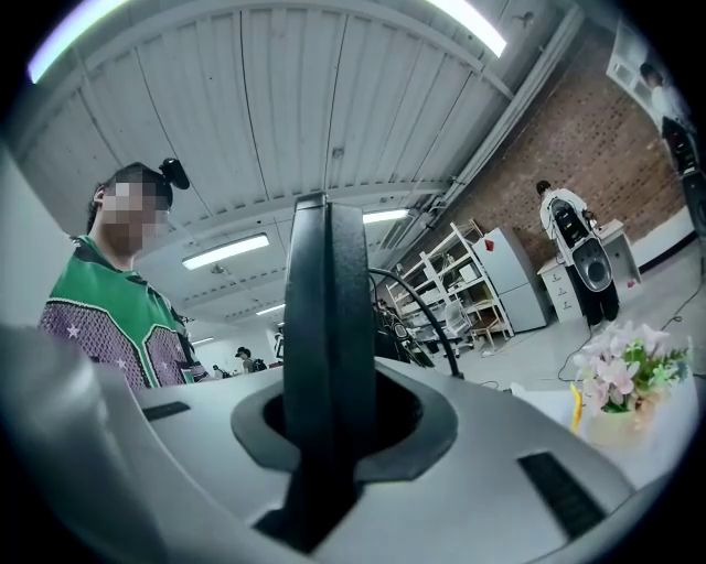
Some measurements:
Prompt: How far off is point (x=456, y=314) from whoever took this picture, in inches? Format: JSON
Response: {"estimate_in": 102.3}

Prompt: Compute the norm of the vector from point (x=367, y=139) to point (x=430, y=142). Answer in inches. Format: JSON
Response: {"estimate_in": 39.9}

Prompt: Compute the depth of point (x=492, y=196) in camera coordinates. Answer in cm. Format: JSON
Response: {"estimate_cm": 210.5}

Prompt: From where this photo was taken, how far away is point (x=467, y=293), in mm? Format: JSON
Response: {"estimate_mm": 3013}

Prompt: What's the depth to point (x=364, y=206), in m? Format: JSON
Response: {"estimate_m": 2.717}

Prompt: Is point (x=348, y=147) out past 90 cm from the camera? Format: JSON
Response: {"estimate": true}

